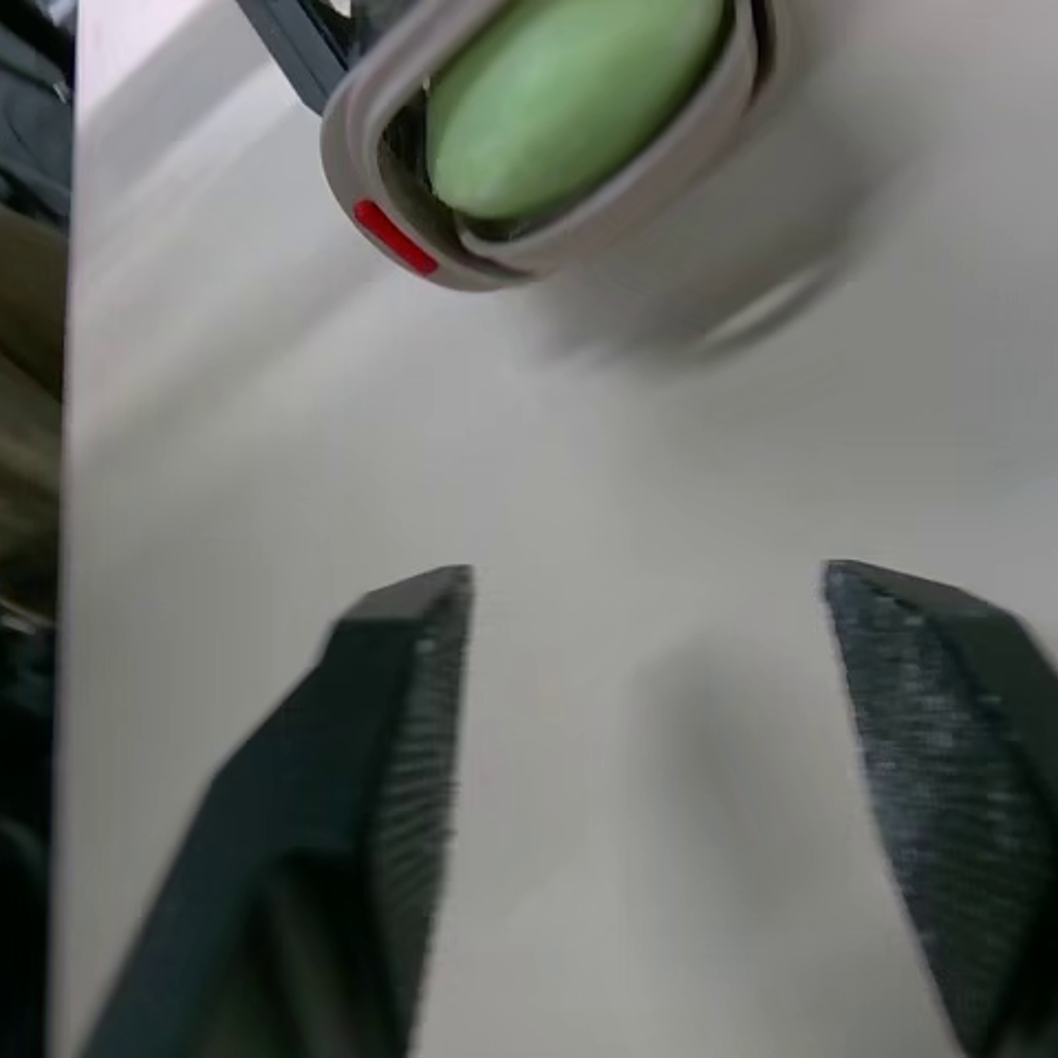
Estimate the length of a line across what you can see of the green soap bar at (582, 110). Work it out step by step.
Actual size ≈ 3.6 cm
Endpoints: (428, 110), (673, 110)
Apparent size = 673 - 428 = 245 px
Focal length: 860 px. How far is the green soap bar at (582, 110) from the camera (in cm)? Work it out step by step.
Distance from the camera = focal length · actual size / apparent size = 860 · 3.6 / 245 = 12.6 cm
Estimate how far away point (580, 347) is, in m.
0.154
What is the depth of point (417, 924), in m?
0.071
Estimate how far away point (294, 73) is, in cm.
16.5
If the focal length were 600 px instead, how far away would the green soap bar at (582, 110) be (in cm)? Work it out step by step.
Distance from the camera = focal length · actual size / apparent size = 600 · 3.6 / 245 = 8.8 cm
